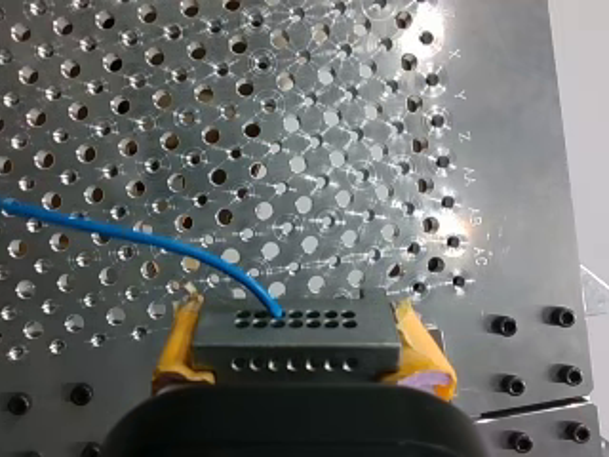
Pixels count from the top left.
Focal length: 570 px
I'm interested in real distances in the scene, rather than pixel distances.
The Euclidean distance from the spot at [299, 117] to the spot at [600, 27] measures 158 millimetres.
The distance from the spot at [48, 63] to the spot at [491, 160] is 219 millimetres.
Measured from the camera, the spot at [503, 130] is 288 millimetres away.
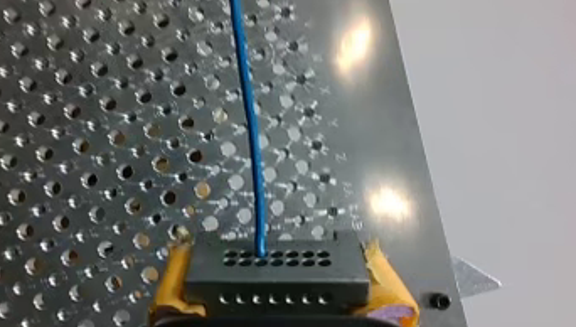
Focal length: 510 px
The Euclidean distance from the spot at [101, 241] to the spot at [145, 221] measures 26 millimetres.
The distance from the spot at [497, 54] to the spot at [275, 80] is 138 millimetres.
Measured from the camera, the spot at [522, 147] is 323 millimetres away.
